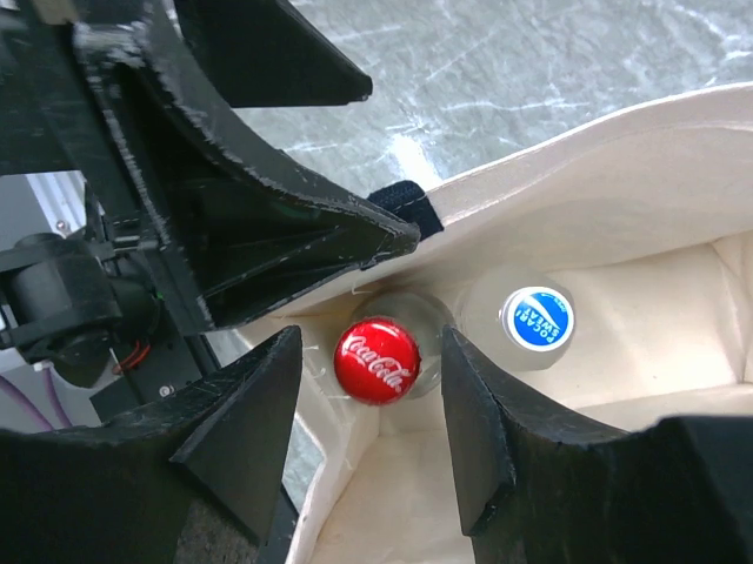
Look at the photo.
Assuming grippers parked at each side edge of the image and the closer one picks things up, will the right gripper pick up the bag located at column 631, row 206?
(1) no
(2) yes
(2) yes
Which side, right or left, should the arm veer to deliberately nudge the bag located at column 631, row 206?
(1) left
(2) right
(2) right
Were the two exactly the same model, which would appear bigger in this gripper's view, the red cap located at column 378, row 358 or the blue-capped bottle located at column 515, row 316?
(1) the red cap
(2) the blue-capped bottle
(1) the red cap
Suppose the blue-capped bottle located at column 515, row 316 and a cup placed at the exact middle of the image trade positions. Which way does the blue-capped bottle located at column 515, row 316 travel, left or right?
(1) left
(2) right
(1) left
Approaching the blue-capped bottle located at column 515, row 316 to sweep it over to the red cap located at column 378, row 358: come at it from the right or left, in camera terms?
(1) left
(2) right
(2) right
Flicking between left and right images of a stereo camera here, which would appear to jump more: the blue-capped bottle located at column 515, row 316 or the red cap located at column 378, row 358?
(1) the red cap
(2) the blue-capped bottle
(1) the red cap
